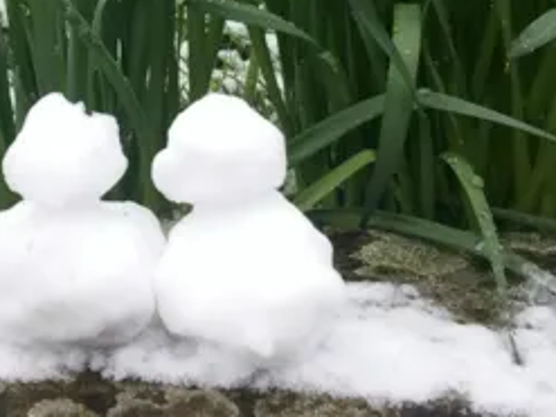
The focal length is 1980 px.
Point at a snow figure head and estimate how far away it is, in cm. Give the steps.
Location: (221, 154)
Opposite edges: (151, 167), (284, 143)
Span in pixels = √((284 - 151)² + (167 - 143)²) = 135 px
Real span ≈ 4.9 cm
Depth = focal length · real span / span in pixels = 1980 · 4.9 / 135 = 71.9 cm
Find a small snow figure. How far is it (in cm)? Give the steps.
Location: (239, 240)
Opposite edges: (199, 100), (275, 361)
Span in pixels = √((275 - 199)² + (361 - 100)²) = 272 px
Real span ≈ 9.8 cm
Depth = focal length · real span / span in pixels = 1980 · 9.8 / 272 = 71.3 cm
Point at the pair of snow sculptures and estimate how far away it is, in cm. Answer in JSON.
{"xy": [129, 251], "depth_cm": 72.6}
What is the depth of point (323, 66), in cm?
87.1
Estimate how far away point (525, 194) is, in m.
0.871
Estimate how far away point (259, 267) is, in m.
0.707
